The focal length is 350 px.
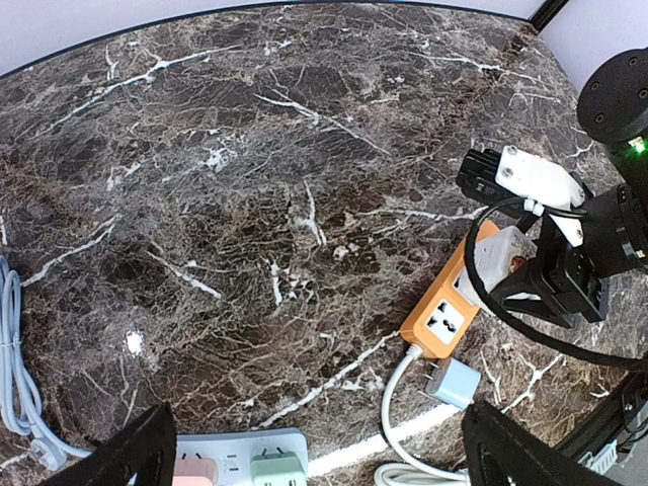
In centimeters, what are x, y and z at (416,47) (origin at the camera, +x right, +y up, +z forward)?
(15.1, 29.5, 44.9)

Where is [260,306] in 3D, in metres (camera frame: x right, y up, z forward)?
(-0.051, -0.057, 0.316)

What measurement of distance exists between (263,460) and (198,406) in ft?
0.263

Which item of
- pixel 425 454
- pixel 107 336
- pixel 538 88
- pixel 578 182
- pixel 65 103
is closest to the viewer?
pixel 578 182

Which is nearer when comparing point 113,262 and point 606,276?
point 606,276

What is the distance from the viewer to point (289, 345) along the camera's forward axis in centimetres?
31.1

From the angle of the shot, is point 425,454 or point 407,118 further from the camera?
point 407,118

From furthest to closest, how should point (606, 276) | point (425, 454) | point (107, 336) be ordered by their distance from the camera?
point (425, 454) → point (107, 336) → point (606, 276)

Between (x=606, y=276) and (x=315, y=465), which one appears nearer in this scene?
(x=606, y=276)

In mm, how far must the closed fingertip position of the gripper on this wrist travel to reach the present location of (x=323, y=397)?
229

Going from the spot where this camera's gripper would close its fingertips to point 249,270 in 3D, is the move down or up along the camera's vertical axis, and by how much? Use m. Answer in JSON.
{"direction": "up", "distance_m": 0.029}

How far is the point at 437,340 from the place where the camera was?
0.998ft

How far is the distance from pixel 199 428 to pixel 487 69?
62.7 cm

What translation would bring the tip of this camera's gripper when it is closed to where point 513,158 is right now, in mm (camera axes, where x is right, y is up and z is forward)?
(130, 111, 110)

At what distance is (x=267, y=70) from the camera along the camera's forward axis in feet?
1.269

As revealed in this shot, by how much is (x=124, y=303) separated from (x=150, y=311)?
0.028 meters

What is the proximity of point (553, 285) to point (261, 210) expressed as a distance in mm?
264

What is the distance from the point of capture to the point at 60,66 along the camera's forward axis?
341mm

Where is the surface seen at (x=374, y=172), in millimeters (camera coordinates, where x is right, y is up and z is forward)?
(65, 79, 374)

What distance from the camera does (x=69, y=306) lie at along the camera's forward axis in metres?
0.280

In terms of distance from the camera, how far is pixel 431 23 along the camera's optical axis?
47.5 centimetres

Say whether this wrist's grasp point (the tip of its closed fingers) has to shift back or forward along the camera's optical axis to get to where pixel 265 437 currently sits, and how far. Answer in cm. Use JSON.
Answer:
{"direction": "forward", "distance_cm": 16.9}

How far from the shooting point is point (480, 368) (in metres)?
0.338

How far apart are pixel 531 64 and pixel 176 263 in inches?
26.61

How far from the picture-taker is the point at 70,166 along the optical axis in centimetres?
31.4

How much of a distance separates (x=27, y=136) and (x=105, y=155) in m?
0.130

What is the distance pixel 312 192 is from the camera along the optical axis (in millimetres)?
354
